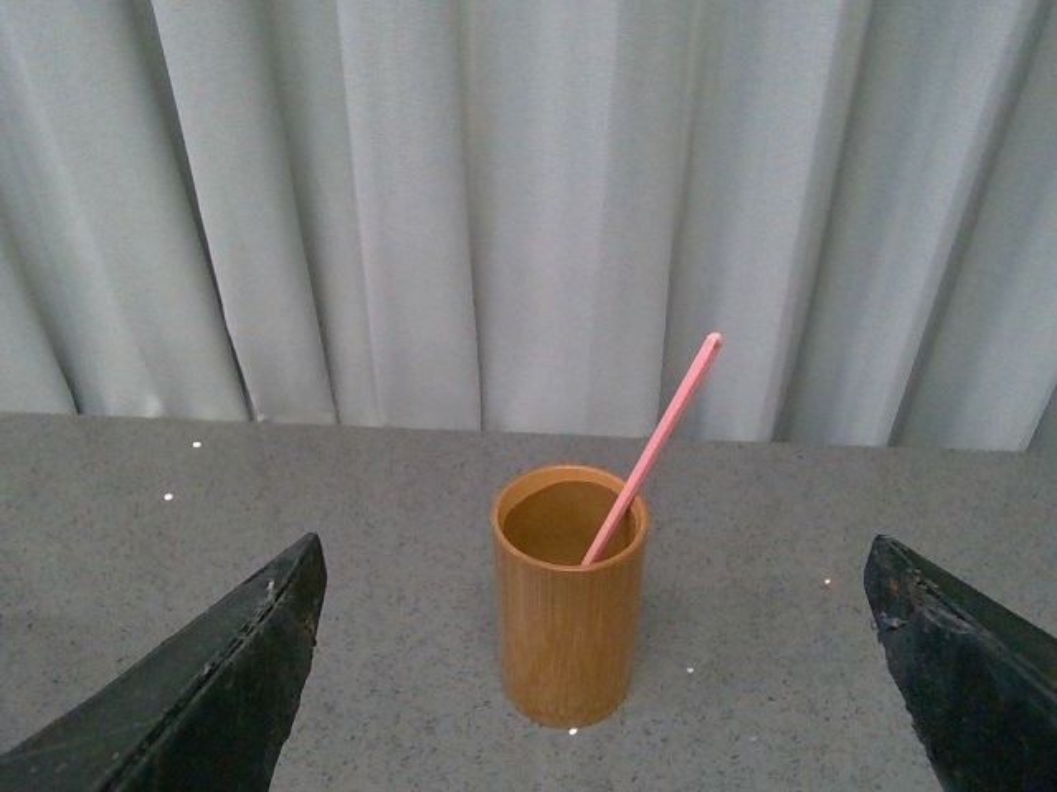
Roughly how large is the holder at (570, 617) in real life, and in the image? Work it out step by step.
Real size ≈ 14.8 cm
Edge pixels: (570, 466), (570, 726)
Size in pixels = 726 - 466 = 260 px
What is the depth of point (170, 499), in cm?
54.9
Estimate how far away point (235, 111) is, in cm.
48.4
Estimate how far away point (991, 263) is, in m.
0.564
